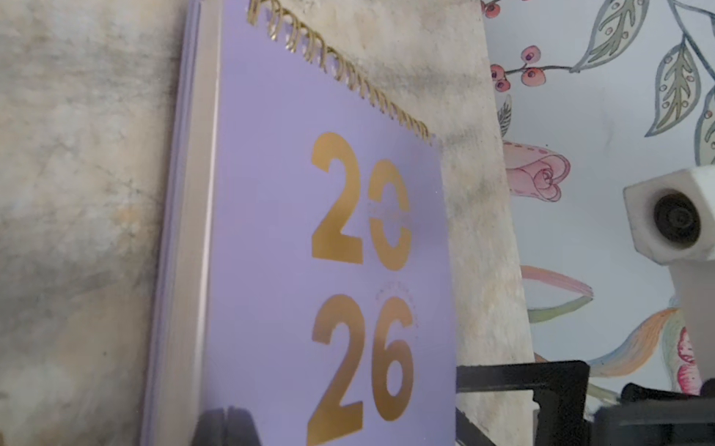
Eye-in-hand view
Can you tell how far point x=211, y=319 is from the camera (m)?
0.102 metres

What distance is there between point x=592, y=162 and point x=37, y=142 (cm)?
46.5 centimetres

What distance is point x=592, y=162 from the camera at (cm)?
47.4 centimetres

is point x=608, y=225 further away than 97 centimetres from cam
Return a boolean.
false

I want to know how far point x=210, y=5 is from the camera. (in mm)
111 millimetres

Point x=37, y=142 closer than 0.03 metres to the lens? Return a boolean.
false

